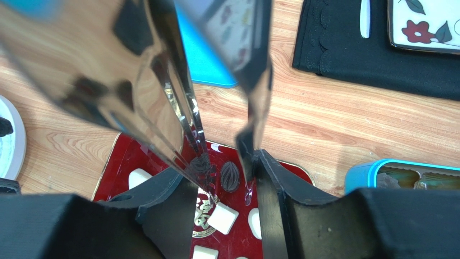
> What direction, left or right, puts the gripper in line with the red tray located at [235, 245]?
Right.
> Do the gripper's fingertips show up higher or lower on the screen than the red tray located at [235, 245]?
Higher.
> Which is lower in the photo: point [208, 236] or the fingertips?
Point [208, 236].
